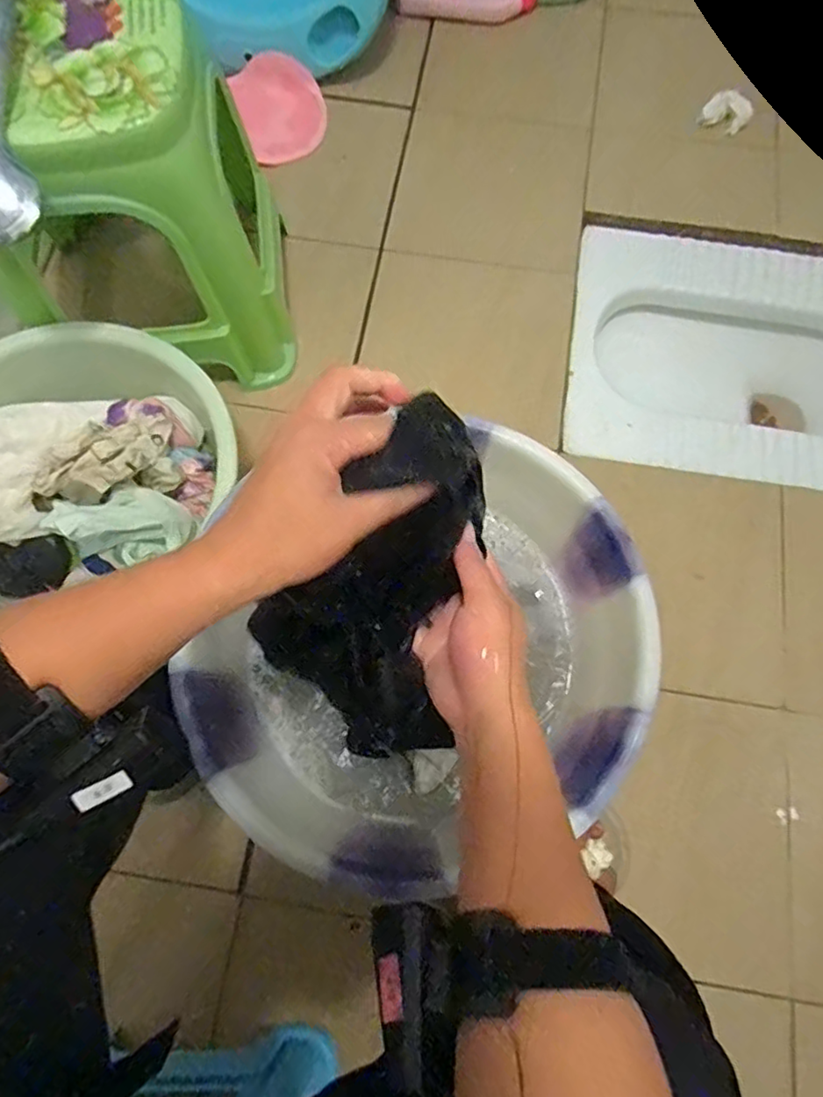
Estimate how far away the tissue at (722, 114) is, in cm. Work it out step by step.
Opposite edges: (706, 102), (749, 123)
True size ≈ 7.4 cm
Size in the image = √((749 - 706)² + (123 - 102)²) = 48 px
Focal length ≈ 610 px
Distance = focal length · true size / size in the image = 610 · 7.4 / 48 = 94.0 cm
